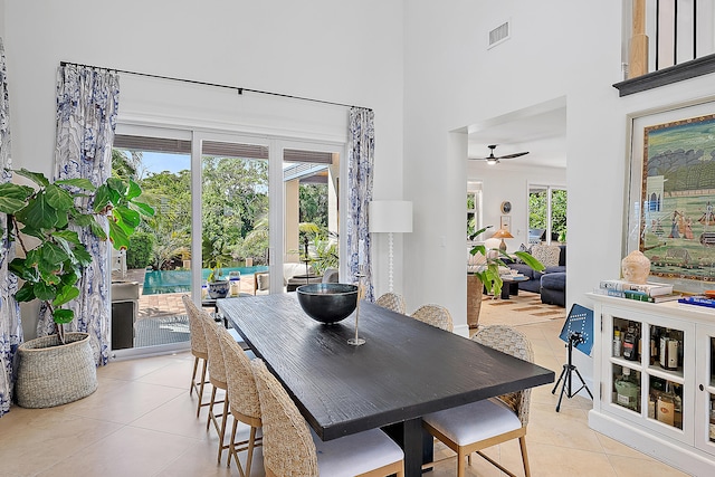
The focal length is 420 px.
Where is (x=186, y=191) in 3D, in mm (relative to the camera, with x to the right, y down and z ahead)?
(-1835, -502, 4480)

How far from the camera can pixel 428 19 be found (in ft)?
16.6

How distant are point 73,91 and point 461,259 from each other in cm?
427

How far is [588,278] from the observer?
10.6 feet

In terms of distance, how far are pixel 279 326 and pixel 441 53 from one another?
3846 millimetres

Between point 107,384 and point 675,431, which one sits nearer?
point 675,431

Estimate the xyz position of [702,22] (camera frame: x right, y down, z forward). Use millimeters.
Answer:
(2384, -1492, 2896)

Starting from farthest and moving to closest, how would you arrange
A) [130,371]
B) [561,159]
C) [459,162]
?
[561,159]
[459,162]
[130,371]

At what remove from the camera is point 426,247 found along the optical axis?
520 cm

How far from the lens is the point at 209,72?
175 inches

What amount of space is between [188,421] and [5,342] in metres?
1.48

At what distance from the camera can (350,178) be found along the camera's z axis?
5.21 metres

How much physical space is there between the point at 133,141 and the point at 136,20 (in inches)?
46.2

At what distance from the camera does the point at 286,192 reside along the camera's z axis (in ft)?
16.3

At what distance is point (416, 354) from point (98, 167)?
3.47 meters

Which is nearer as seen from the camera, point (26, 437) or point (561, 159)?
point (26, 437)

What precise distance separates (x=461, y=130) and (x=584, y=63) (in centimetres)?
154

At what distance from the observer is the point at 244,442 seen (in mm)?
2291

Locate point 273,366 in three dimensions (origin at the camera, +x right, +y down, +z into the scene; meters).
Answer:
(-0.36, 0.55, 1.80)

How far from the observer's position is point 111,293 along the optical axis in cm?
413

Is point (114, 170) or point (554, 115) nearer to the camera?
point (114, 170)

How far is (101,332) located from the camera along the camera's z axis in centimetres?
390

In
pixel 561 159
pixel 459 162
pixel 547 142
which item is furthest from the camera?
pixel 561 159
